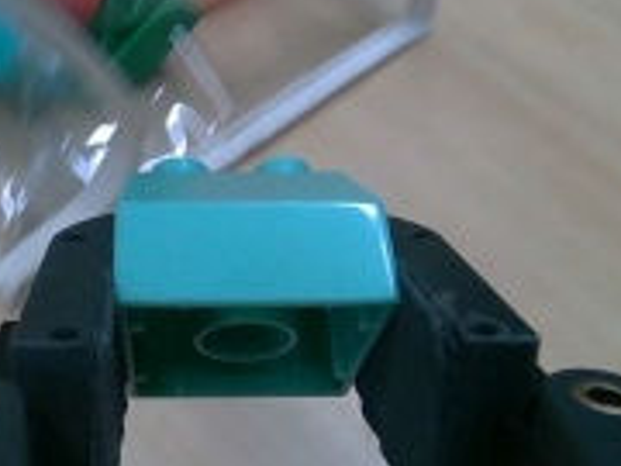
Prompt: Estimate how far point (432, 298) lies from the teal brick located at (250, 267) in the physical scene. No need to be exact. Spell it out. Answer "skip" if you can't see it.
Response: Nineteen millimetres

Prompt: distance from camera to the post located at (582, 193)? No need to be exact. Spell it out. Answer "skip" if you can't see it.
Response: skip

Prompt: Please give distance of point (439, 319) from point (153, 29). No need to be exact. Spell it out.
Response: One hundred ninety millimetres

Prompt: How far back from the lens is point (188, 212)? No need to be exact. Spell it out.
Response: Eighty-three millimetres

